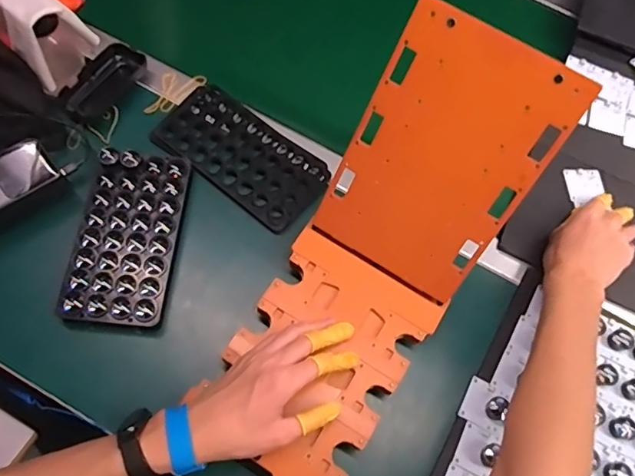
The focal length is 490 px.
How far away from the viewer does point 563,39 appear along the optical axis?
70.5 centimetres

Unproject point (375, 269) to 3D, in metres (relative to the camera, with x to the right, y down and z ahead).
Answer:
(0.060, 0.034, 0.517)

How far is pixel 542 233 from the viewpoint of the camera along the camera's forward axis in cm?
58.9

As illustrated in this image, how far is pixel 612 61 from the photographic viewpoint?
2.214 ft

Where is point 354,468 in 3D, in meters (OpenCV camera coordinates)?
(0.036, 0.226, 0.473)

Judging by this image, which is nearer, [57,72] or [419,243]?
[419,243]

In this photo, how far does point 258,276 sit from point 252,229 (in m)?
0.06

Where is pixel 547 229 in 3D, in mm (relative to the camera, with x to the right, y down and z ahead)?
(274, -10, 590)

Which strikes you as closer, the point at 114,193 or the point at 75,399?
the point at 75,399

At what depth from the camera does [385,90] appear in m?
0.45

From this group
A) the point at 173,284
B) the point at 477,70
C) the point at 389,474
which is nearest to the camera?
the point at 477,70

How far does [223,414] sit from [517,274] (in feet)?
1.18

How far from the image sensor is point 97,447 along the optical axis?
399mm

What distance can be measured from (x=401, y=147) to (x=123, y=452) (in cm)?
35.2

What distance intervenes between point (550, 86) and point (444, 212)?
13.5cm

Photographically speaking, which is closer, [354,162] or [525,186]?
[525,186]

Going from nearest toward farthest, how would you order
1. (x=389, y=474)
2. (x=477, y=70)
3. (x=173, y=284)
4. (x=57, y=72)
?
(x=477, y=70)
(x=389, y=474)
(x=173, y=284)
(x=57, y=72)

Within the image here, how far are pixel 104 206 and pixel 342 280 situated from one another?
0.27 metres

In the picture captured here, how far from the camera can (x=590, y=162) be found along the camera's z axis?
2.078 feet

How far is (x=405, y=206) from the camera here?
0.48m

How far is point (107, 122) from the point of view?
1.969 feet

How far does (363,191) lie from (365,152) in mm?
39

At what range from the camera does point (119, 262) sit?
50.7 centimetres
